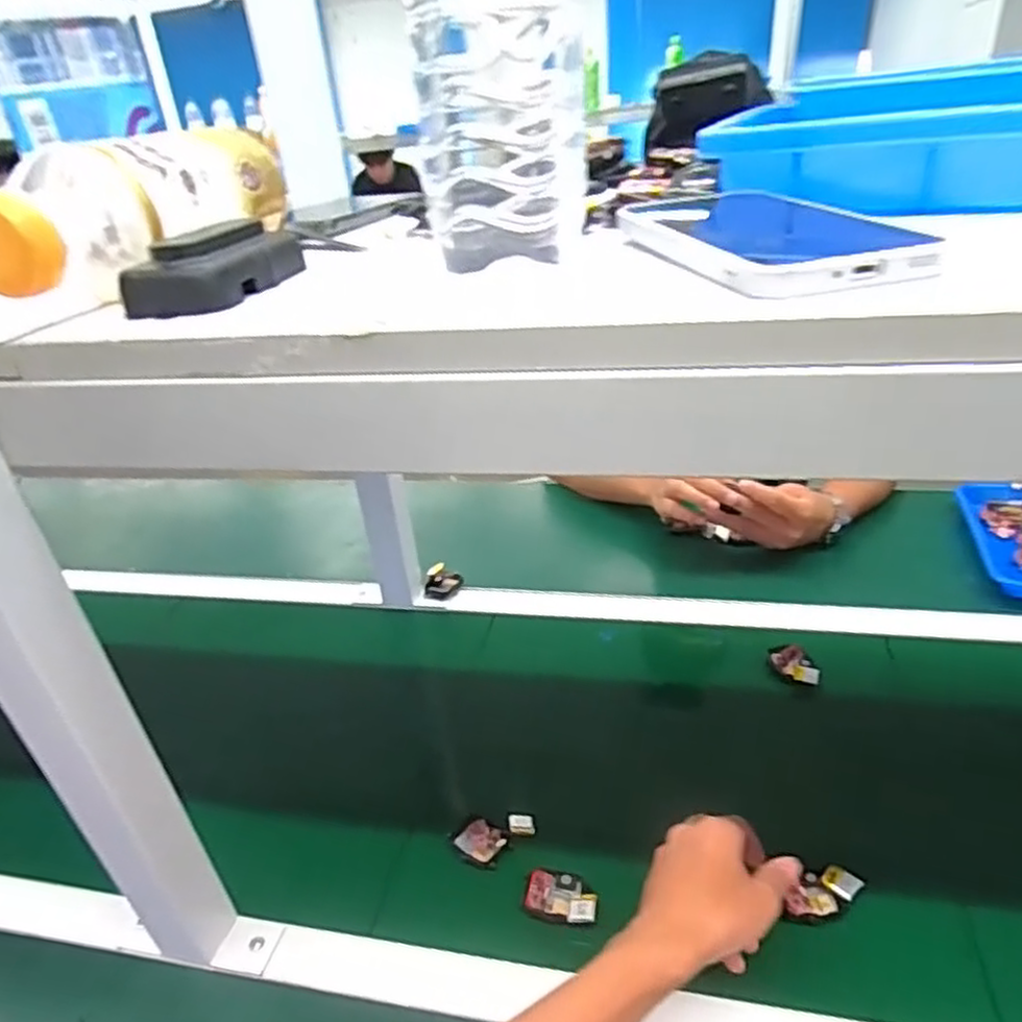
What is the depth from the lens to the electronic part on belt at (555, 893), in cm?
54.0
